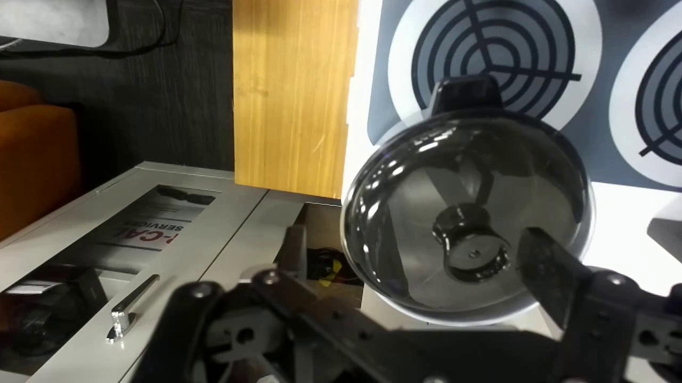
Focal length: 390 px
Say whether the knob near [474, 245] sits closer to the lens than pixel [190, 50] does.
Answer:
yes
